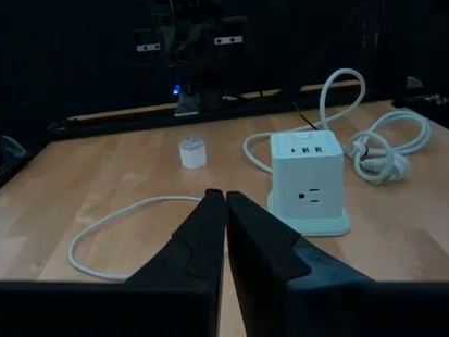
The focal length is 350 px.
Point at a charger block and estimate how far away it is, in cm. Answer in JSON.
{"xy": [307, 181], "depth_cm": 34.5}
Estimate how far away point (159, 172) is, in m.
0.556
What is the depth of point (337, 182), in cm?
34.2
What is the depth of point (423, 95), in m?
0.720
